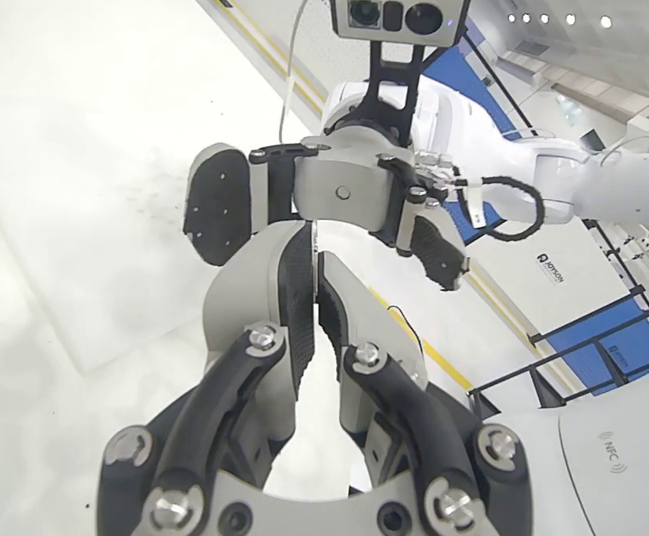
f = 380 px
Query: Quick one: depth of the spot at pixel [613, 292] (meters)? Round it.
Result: 3.47
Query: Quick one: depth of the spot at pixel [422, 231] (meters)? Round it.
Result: 0.19
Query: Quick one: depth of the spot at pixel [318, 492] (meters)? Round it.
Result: 0.30
